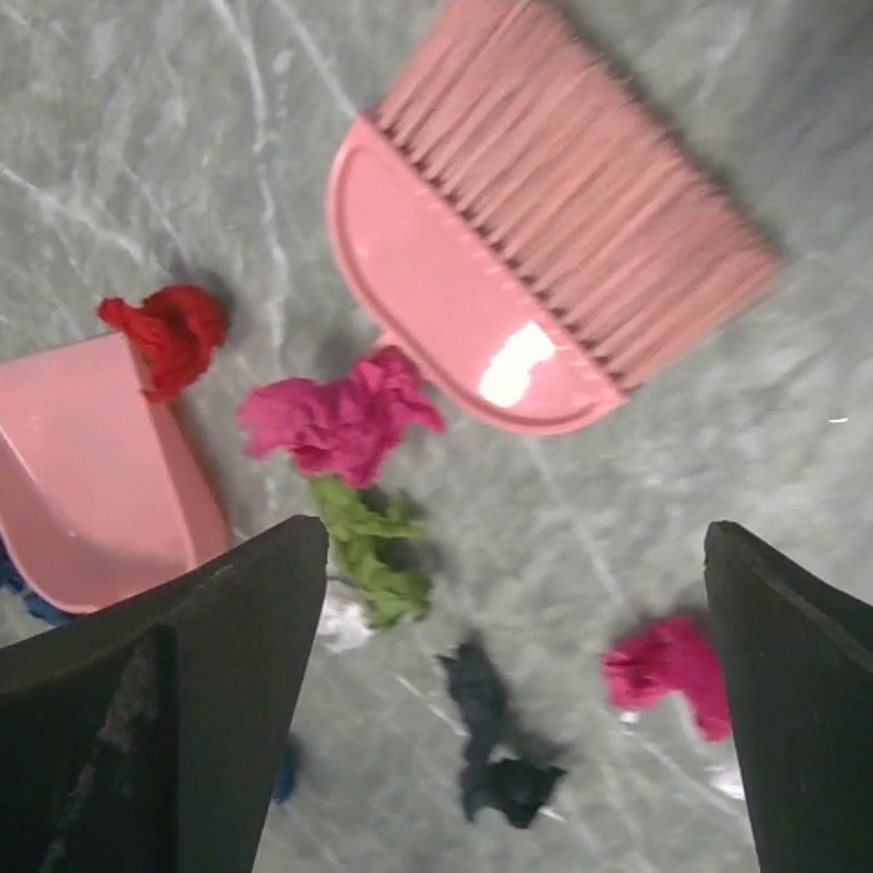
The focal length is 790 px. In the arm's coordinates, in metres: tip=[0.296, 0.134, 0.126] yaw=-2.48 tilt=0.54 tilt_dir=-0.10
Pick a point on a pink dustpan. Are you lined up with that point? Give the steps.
Pink dustpan: pixel (106, 510)
Where the gripper would land: (670, 333)
Gap right in the image ≈ -0.282 m
Gap up in the image ≈ -0.139 m
Image right, in the arm's axes = (cos(yaw), sin(yaw)) = (cos(-2.48), sin(-2.48)) = (-0.789, -0.614)
Image up, in the arm's axes = (-sin(yaw), cos(yaw)) = (0.614, -0.789)
Move = gap right × image right + gap up × image up = -0.282 × (-0.789, -0.614) + (-0.139) × (0.614, -0.789) = (0.137, 0.283) m
New position = tip + move = (0.296, 0.134) + (0.137, 0.283) = (0.433, 0.417) m
Distance to move = √(0.137² + 0.283²) = 0.314 m
Lined up (within 0.02 m)? 0.314 ≥ 0.02, so no
